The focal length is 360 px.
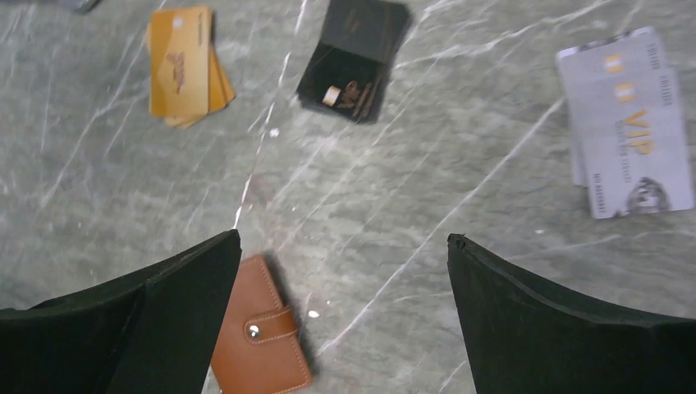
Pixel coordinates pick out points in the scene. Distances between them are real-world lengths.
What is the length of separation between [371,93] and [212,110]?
129 mm

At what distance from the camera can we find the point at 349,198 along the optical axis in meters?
0.264

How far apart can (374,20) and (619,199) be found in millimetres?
200

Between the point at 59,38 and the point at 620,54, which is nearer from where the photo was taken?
the point at 620,54

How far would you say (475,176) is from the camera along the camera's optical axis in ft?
0.798

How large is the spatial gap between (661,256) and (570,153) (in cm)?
8.4

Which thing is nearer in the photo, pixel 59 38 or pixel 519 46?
pixel 519 46

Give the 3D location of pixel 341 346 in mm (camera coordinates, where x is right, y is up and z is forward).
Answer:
(-10, -114, 268)

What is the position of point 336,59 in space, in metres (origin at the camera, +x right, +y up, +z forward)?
(-0.013, 0.098, 0.258)

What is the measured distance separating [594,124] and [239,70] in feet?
0.842

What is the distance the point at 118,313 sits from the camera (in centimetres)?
7.4

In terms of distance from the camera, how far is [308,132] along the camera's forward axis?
27.0 centimetres

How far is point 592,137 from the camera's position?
8.90 inches

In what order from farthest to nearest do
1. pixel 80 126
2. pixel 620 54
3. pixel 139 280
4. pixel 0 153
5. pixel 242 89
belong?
pixel 0 153, pixel 80 126, pixel 242 89, pixel 620 54, pixel 139 280

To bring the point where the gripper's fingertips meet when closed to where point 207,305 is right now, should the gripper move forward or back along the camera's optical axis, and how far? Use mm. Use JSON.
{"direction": "back", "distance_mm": 31}

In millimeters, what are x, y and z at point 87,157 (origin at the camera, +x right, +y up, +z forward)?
(-241, 34, 318)

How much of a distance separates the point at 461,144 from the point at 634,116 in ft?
0.345

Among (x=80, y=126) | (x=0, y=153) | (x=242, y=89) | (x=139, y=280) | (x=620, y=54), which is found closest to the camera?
(x=139, y=280)

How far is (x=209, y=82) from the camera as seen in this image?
0.282m

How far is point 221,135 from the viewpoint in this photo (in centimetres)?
28.6

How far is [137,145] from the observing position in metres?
0.305

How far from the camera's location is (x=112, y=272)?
1.035ft

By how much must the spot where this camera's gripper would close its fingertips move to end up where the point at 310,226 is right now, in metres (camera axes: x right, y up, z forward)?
(-0.028, -0.005, 0.122)

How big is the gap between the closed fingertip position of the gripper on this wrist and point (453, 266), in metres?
0.046

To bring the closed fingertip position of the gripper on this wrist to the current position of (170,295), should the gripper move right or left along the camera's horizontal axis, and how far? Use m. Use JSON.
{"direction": "left", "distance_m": 0.043}

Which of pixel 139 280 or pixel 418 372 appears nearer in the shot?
pixel 139 280

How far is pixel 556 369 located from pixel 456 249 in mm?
67
